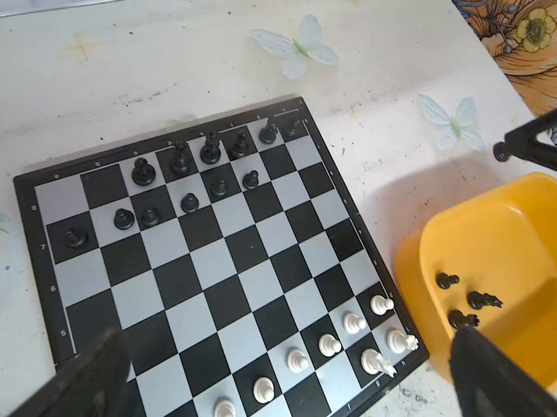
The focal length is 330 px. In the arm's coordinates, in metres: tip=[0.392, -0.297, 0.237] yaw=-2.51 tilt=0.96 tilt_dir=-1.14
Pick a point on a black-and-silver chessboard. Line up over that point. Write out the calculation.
Black-and-silver chessboard: at (226, 286)
Spot straight below the gripper: (218, 345)
Error right in the picture ≈ 0.003 m
Error up in the picture ≈ 0.043 m
Picture right, in the arm's axes = (cos(yaw), sin(yaw)) = (cos(-2.51), sin(-2.51)) = (-0.807, -0.590)
Picture up, in the arm's axes = (-sin(yaw), cos(yaw)) = (0.590, -0.807)
Move = error right · picture right + error up · picture up = 0.003 · (-0.807, -0.590) + 0.043 · (0.590, -0.807) = (0.023, -0.036) m
New position = tip + move = (0.392, -0.297) + (0.023, -0.036) = (0.415, -0.333) m
Length of the move = √(0.023² + (-0.036)²) = 0.043 m
Already lined up (within 0.02 m)? 0.043 ≥ 0.02, so no
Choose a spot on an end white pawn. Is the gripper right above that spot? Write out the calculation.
End white pawn: at (381, 304)
Spot straight below the gripper: (218, 345)
Error right in the picture ≈ 0.147 m
Error up in the picture ≈ 0.030 m
Picture right, in the arm's axes = (cos(yaw), sin(yaw)) = (cos(-2.51), sin(-2.51)) = (-0.807, -0.590)
Picture up, in the arm's axes = (-sin(yaw), cos(yaw)) = (0.590, -0.807)
Move = error right · picture right + error up · picture up = 0.147 · (-0.807, -0.590) + 0.030 · (0.590, -0.807) = (-0.101, -0.111) m
New position = tip + move = (0.392, -0.297) + (-0.101, -0.111) = (0.291, -0.408) m
Length of the move = √((-0.101)² + (-0.111)²) = 0.150 m
Lined up (within 0.02 m)? 0.150 ≥ 0.02, so no
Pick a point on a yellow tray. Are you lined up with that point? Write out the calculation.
Yellow tray: at (519, 243)
Spot straight below the gripper: (218, 345)
Error right in the picture ≈ 0.368 m
Error up in the picture ≈ 0.103 m
Picture right, in the arm's axes = (cos(yaw), sin(yaw)) = (cos(-2.51), sin(-2.51)) = (-0.807, -0.590)
Picture up, in the arm's axes = (-sin(yaw), cos(yaw)) = (0.590, -0.807)
Move = error right · picture right + error up · picture up = 0.368 · (-0.807, -0.590) + 0.103 · (0.590, -0.807) = (-0.236, -0.300) m
New position = tip + move = (0.392, -0.297) + (-0.236, -0.300) = (0.156, -0.597) m
Length of the move = √((-0.236)² + (-0.300)²) = 0.382 m
Lined up (within 0.02 m)? 0.382 ≥ 0.02, so no
